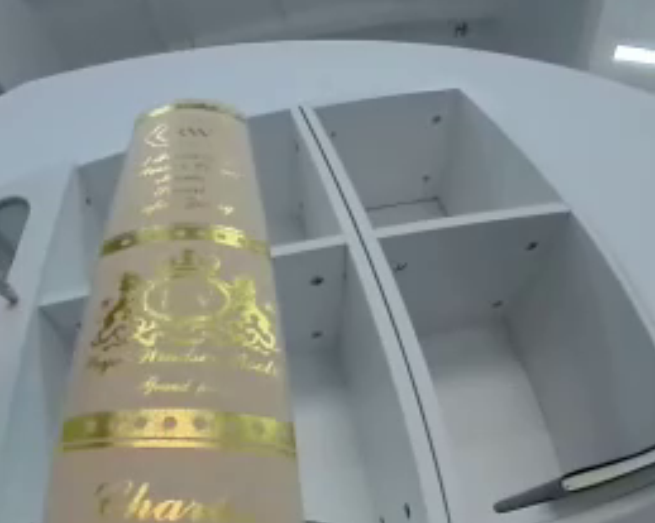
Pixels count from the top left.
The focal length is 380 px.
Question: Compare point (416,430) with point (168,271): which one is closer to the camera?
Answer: Point (168,271)

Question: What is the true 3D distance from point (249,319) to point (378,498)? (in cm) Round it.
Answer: 44cm

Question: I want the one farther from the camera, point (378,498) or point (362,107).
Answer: Point (362,107)

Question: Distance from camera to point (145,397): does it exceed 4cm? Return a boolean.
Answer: True

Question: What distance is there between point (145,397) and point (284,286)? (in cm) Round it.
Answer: 41cm

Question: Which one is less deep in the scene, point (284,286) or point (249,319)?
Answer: Point (249,319)

